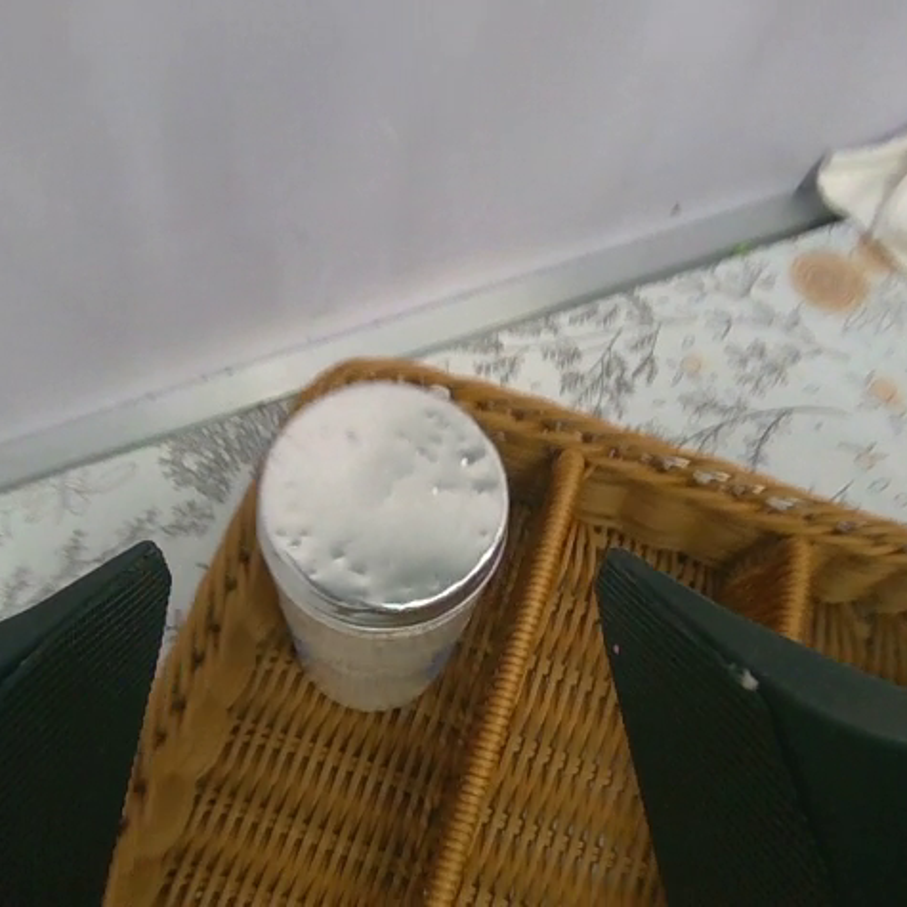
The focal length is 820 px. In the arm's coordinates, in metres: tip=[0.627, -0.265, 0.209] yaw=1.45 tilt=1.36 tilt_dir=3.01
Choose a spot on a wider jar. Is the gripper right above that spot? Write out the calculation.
Wider jar: pixel (384, 505)
Spot straight below the gripper: (378, 617)
Offset right in the picture ≈ 0.001 m
Offset up in the picture ≈ 0.023 m
Picture right, in the arm's axes = (cos(yaw), sin(yaw)) = (cos(1.45), sin(1.45)) = (0.121, 0.993)
Picture up, in the arm's axes = (-sin(yaw), cos(yaw)) = (-0.993, 0.121)
Move = offset right × picture right + offset up × picture up = 0.001 × (0.121, 0.993) + 0.023 × (-0.993, 0.121) = (-0.023, 0.004) m
Target = tip + move = (0.627, -0.265) + (-0.023, 0.004) = (0.604, -0.261) m
Distance to move = √((-0.023)² + 0.004²) = 0.023 m
Lined up (within 0.02 m)? 0.023 ≥ 0.02, so no
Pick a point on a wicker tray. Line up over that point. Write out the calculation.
Wicker tray: pixel (457, 801)
Spot straight below the gripper: (378, 617)
Offset right in the picture ≈ 0.029 m
Offset up in the picture ≈ -0.029 m
Picture right, in the arm's axes = (cos(yaw), sin(yaw)) = (cos(1.45), sin(1.45)) = (0.121, 0.993)
Picture up, in the arm's axes = (-sin(yaw), cos(yaw)) = (-0.993, 0.121)
Move = offset right × picture right + offset up × picture up = 0.029 × (0.121, 0.993) + (-0.029) × (-0.993, 0.121) = (0.032, 0.025) m
Target = tip + move = (0.627, -0.265) + (0.032, 0.025) = (0.659, -0.240) m
Distance to move = √(0.032² + 0.025²) = 0.041 m
Lined up already (within 0.02 m)? 0.041 ≥ 0.02, so no
